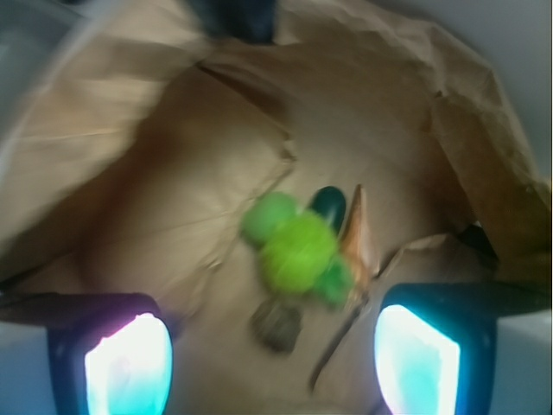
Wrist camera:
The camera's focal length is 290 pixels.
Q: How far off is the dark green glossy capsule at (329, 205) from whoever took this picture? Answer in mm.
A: Roughly 182 millimetres.
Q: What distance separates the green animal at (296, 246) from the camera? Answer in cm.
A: It's 14.6 centimetres away.
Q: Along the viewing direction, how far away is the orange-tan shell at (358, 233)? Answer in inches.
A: Somewhere near 7.4 inches.
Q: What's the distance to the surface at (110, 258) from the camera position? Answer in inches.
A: It's roughly 6.8 inches from the lens.
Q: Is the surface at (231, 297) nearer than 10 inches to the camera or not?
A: yep
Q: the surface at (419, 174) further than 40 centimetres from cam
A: nope
